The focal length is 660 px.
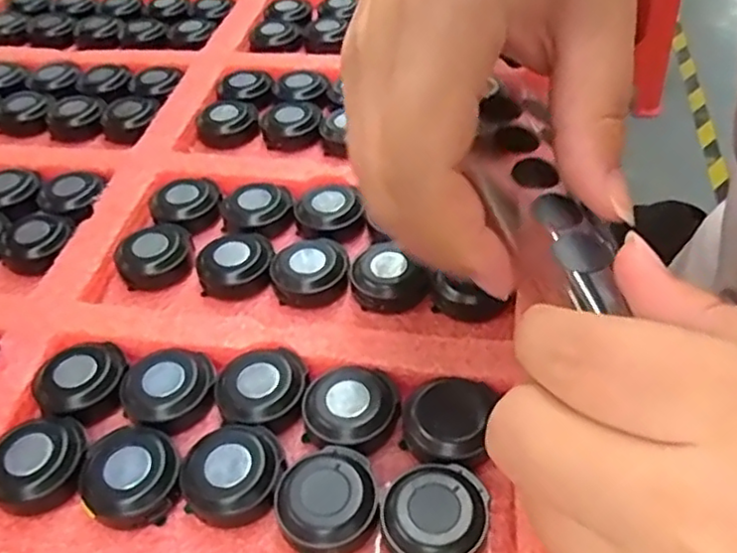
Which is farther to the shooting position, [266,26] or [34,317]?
[266,26]

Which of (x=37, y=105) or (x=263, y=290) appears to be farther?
(x=37, y=105)

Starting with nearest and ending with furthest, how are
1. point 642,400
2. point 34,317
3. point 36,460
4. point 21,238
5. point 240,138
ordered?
point 642,400
point 36,460
point 34,317
point 21,238
point 240,138

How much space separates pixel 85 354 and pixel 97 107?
6.79 inches

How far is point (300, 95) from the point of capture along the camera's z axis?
0.347 metres

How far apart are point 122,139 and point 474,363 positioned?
0.224 m

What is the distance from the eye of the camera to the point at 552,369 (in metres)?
0.133

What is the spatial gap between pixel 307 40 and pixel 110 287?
203 mm

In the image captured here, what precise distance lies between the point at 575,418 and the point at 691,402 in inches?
0.82

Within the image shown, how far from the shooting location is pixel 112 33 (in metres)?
0.413

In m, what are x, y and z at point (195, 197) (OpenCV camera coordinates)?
(-0.075, -0.034, 0.288)

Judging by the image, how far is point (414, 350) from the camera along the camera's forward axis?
0.219 m

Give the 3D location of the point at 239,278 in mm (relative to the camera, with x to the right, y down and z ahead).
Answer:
(-50, 1, 252)

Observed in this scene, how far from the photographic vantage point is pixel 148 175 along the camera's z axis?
30.0 cm

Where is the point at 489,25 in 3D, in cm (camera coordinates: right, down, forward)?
(2.8, -5.8, 15.5)

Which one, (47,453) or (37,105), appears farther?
(37,105)

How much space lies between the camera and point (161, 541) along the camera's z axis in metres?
0.190

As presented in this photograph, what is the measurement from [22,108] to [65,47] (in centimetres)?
8.0

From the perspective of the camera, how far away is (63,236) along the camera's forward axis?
27.5 cm

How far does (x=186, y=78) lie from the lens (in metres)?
0.361

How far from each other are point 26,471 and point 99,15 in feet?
1.105

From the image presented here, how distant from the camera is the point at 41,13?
43.6 cm

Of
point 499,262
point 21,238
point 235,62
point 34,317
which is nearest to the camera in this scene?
point 499,262
